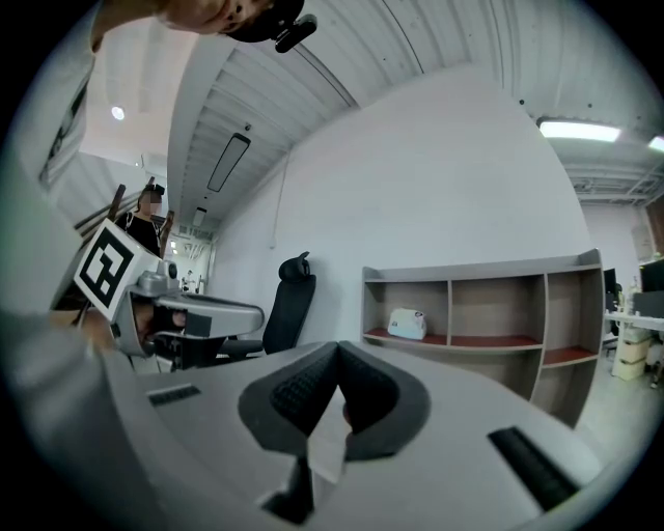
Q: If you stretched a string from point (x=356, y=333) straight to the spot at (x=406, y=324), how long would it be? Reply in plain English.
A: distance from point (x=356, y=333) to the spot at (x=406, y=324) is roughly 0.28 metres
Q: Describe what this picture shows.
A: A wide fisheye view past dark gripper fingers shows a white-walled room with a high-backed black chair, a low grey shelving unit holding a small pale item, a black-and-white marker on a device at the left, and people nearby.
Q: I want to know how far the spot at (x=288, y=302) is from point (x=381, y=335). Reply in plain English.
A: The segment joining the spot at (x=288, y=302) and point (x=381, y=335) has a length of 0.54 metres.
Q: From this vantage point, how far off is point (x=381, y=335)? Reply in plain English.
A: Measured from the camera, point (x=381, y=335) is 0.54 metres away.
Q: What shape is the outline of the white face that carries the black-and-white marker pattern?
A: The white face is square.
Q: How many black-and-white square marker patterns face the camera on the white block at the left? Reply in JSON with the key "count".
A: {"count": 1}
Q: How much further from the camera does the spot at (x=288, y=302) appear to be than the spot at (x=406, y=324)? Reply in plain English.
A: The range offset of the spot at (x=288, y=302) beyond the spot at (x=406, y=324) is 0.35 metres.
